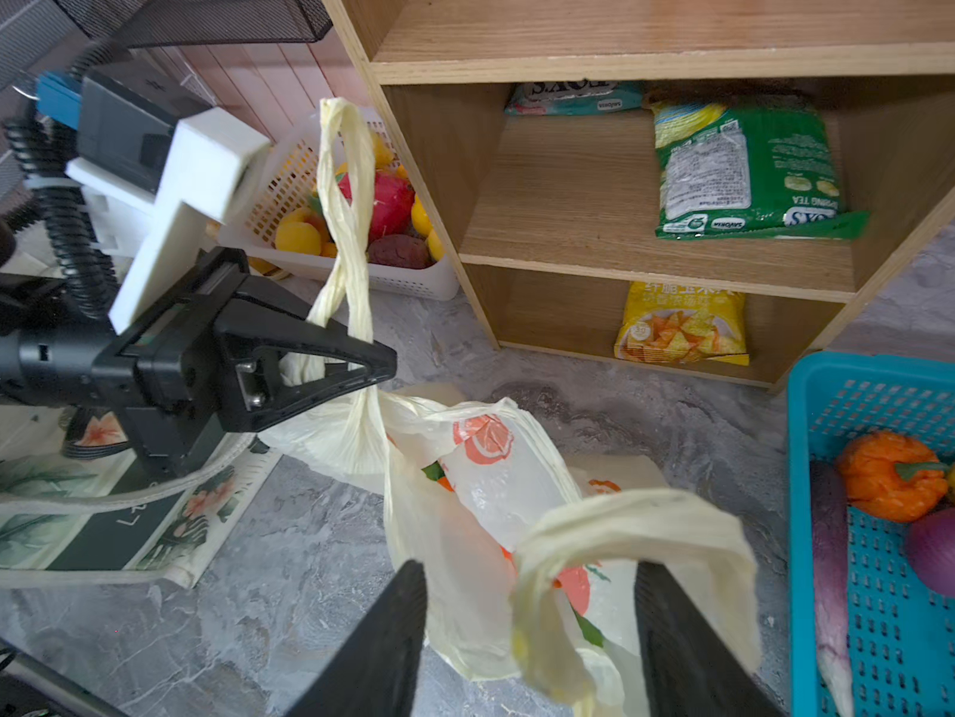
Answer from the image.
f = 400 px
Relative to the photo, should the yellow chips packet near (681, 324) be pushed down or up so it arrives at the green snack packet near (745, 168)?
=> up
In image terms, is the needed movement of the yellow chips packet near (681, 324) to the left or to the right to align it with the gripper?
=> left
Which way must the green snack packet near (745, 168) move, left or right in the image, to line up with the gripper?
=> left
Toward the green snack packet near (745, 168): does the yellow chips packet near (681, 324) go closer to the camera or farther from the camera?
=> closer
